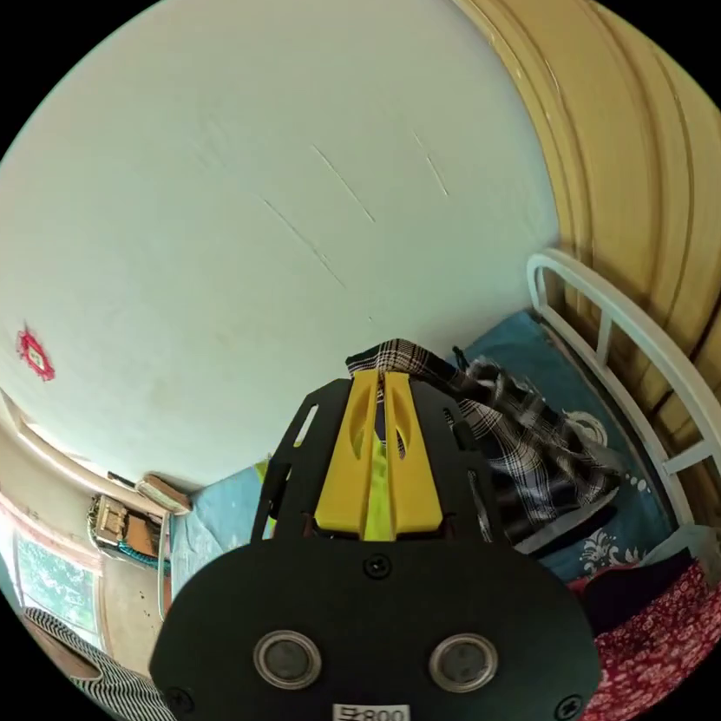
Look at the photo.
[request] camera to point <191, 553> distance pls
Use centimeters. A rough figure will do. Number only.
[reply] 106
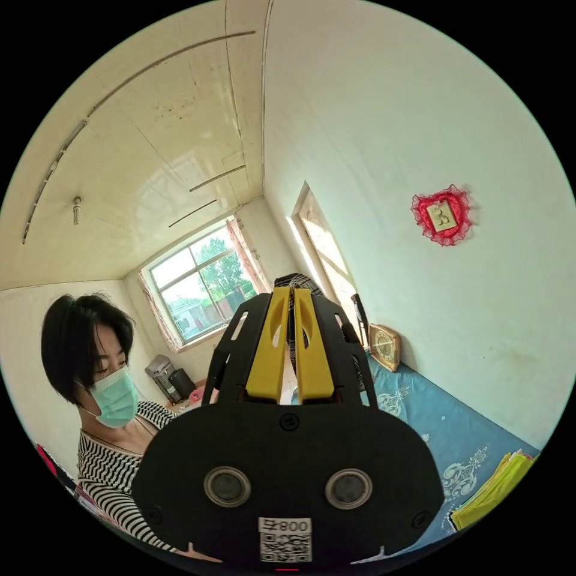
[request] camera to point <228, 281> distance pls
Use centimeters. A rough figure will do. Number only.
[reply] 427
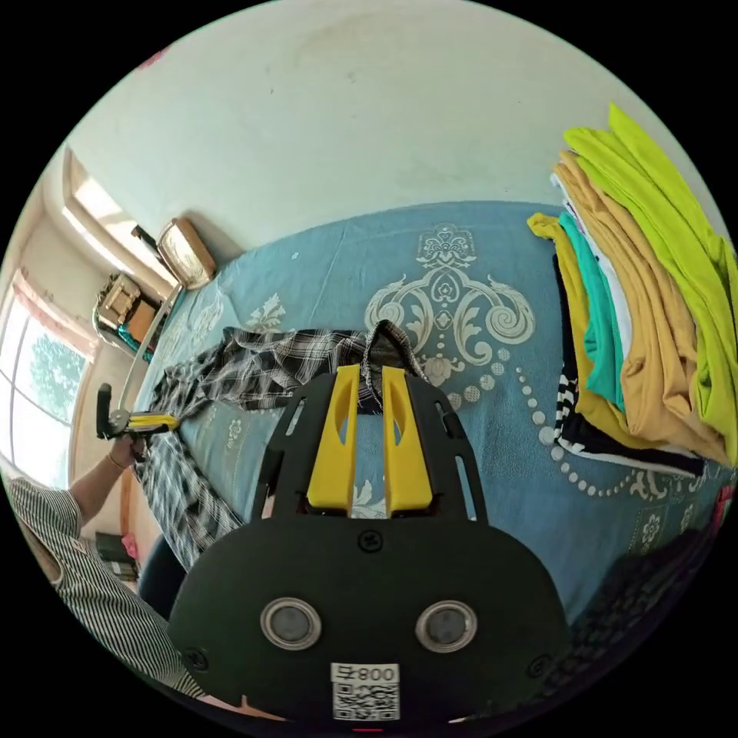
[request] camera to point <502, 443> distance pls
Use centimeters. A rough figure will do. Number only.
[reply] 23
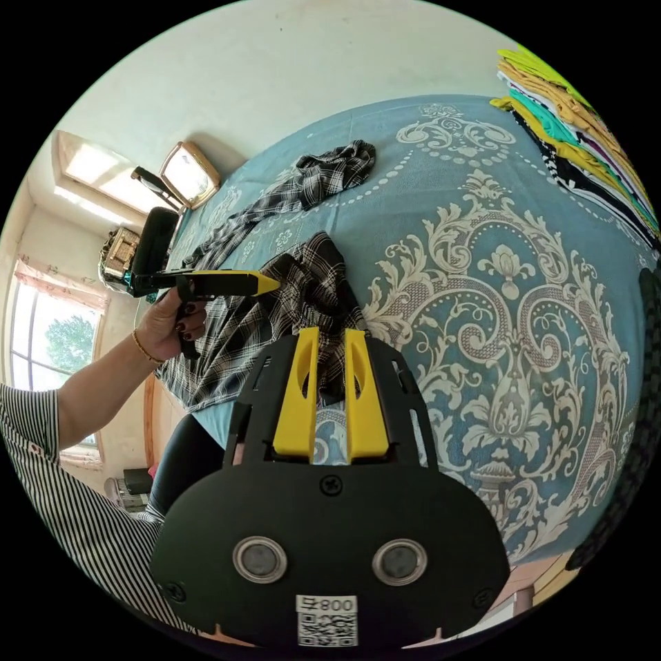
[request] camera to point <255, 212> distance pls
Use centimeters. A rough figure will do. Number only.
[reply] 45
